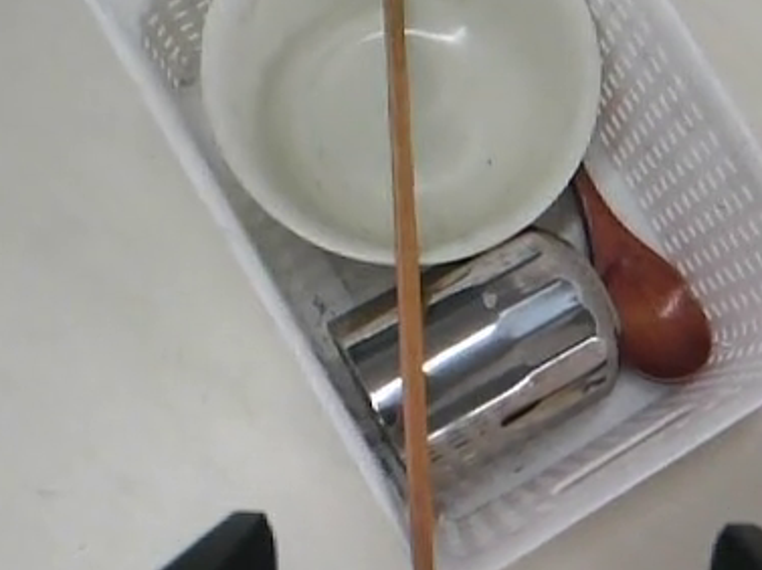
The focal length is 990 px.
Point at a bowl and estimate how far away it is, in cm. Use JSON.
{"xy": [504, 57], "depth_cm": 36.7}
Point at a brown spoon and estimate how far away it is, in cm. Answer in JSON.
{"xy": [665, 340], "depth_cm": 35.2}
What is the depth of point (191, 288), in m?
0.364
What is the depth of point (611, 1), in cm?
33.8
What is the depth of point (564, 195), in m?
0.378
